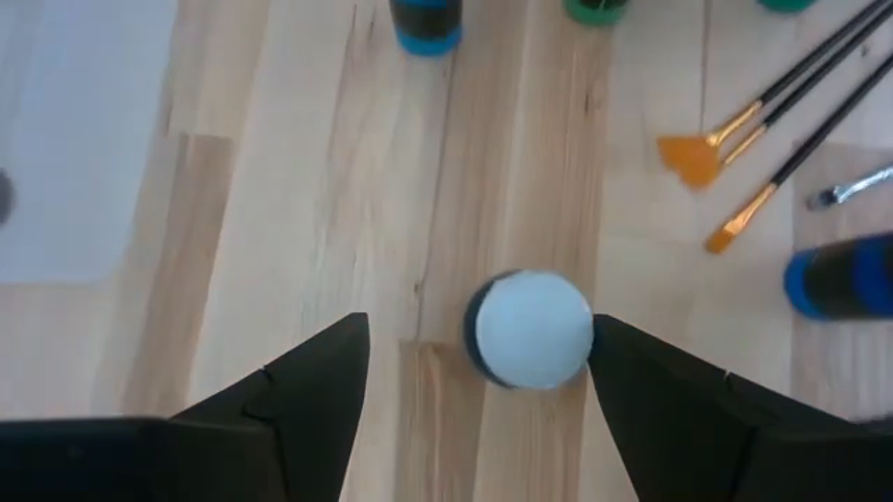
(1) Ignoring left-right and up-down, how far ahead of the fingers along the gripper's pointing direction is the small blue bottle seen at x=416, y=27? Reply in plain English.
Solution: Depth-wise, along the approach, the small blue bottle seen at x=416, y=27 lies in front of the fingers by 13.1 cm.
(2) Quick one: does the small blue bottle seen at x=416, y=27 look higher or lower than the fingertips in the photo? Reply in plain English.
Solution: In the photo, the small blue bottle seen at x=416, y=27 appears higher than the fingertips.
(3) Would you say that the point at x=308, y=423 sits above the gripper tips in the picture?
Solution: No.
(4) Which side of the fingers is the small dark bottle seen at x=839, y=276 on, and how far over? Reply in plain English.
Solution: I need to move sideways to line up with the small dark bottle seen at x=839, y=276, and the move is 14.2 cm to the right.
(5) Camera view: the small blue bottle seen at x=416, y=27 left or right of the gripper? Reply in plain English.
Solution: Relative to my fingers, the small blue bottle seen at x=416, y=27 is on my left.
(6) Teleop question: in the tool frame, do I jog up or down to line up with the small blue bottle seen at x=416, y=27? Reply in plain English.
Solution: In the end effector's frame, the vertical direction toward the small blue bottle seen at x=416, y=27 is up.
